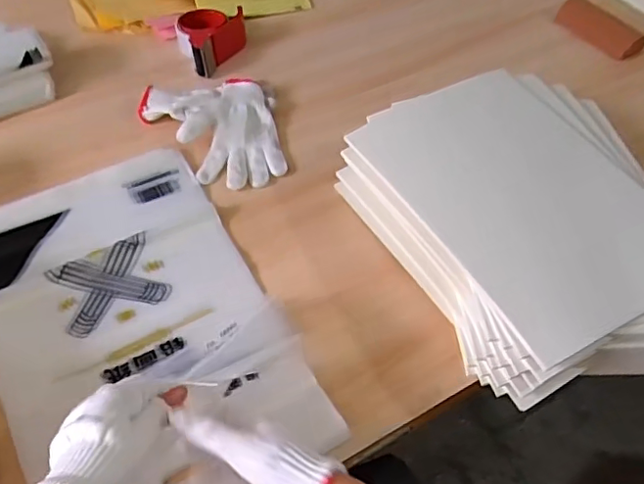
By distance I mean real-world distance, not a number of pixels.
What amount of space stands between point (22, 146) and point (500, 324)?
70.8 centimetres

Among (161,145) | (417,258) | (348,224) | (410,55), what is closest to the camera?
(417,258)

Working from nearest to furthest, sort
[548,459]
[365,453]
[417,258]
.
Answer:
[365,453], [417,258], [548,459]

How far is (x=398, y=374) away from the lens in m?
0.62

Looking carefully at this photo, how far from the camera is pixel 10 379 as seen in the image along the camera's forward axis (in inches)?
23.56

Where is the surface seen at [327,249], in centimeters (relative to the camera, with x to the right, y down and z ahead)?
(0.7, 1.0, 72.6)

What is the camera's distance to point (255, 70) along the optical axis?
98.2 cm

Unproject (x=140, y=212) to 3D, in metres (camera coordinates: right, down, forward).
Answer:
(-0.244, -0.040, 0.751)

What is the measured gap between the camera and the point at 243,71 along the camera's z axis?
97.3 cm

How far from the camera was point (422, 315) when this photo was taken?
26.33 inches

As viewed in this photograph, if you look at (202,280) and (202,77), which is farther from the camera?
(202,77)

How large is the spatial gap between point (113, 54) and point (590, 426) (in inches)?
56.31

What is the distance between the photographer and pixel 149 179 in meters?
0.78

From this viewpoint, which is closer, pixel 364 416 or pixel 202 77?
pixel 364 416

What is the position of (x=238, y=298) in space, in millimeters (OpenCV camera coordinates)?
(-100, 67, 667)

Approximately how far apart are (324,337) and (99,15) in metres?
0.74

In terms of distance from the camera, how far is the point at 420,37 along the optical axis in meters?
1.05

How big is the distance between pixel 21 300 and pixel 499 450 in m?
1.37

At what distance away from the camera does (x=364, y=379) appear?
24.19 inches

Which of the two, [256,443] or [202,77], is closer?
[256,443]

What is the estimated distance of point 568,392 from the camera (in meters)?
1.46

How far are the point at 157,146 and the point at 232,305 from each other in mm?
307

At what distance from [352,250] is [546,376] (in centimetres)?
28.4
